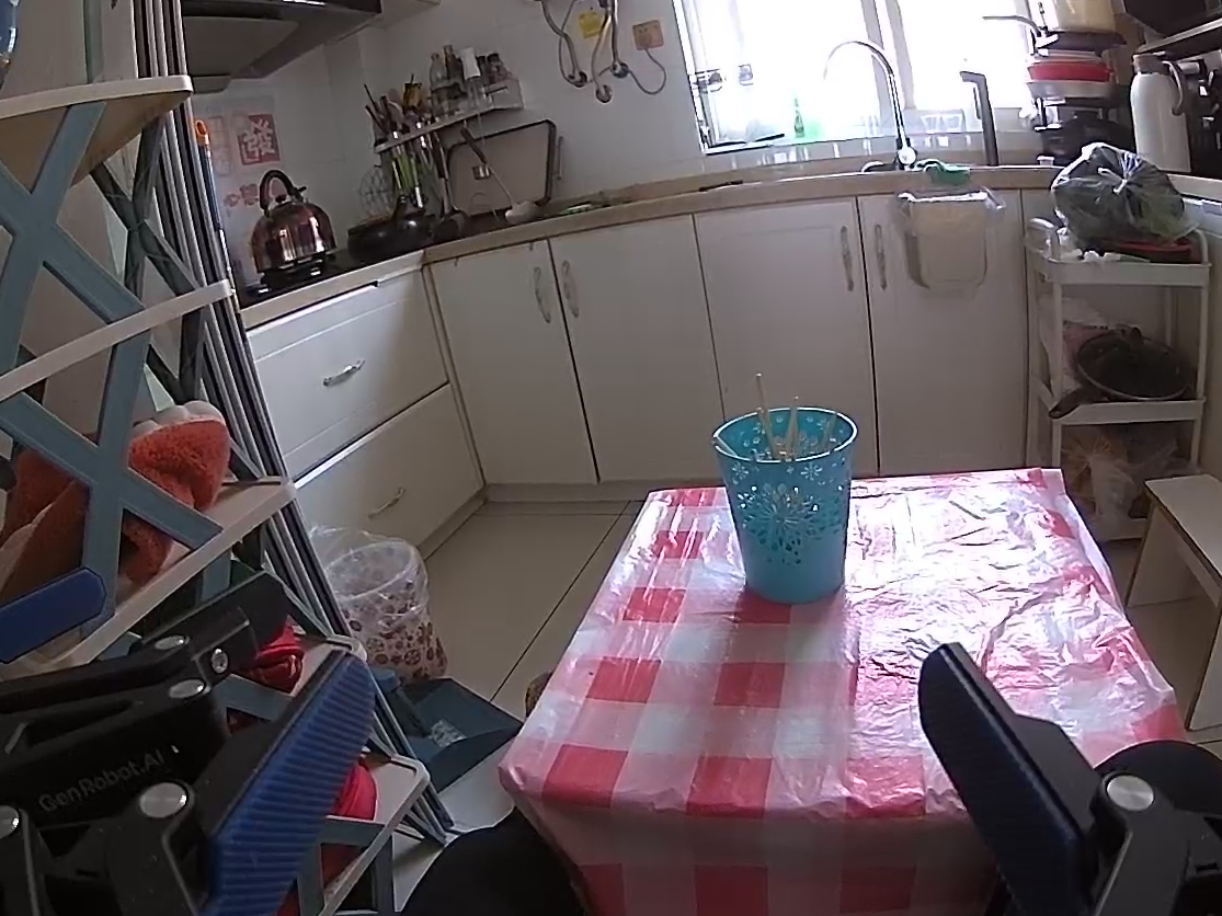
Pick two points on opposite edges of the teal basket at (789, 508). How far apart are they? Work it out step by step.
Real size: about 10.9 cm
Opposite edges: (731, 514), (848, 499)
Size in the image = sqrt((848 - 731)^2 + (514 - 499)^2) = 118 px
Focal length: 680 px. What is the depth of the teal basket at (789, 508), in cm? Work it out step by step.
Depth = focal length * real size / size in the image = 680 * 10.9 / 118 = 62.8 cm
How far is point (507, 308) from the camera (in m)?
1.695
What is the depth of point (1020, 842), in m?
0.077
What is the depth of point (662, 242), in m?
1.509
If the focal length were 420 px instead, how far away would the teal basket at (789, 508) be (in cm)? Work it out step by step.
Depth = focal length * real size / size in the image = 420 * 10.9 / 118 = 38.8 cm
